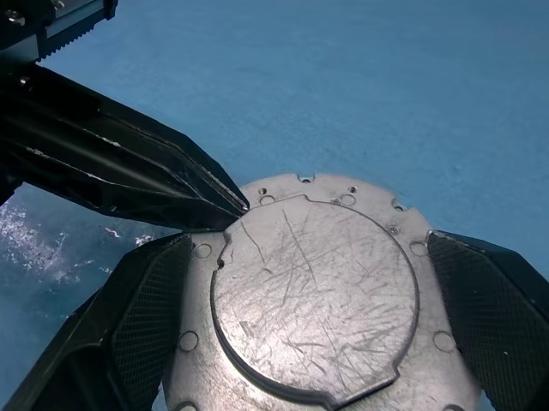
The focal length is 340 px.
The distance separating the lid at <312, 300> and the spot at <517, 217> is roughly 5.1 in.
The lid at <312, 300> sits 3.3 in from the camera.
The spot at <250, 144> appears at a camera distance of 8.1 in.
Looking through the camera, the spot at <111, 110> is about 3.9 in away.
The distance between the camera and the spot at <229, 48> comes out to 11.0 in.
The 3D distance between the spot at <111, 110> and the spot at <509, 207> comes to 6.9 in.
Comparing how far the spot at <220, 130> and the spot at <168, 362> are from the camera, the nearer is the spot at <168, 362>.
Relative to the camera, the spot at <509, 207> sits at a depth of 6.4 in.
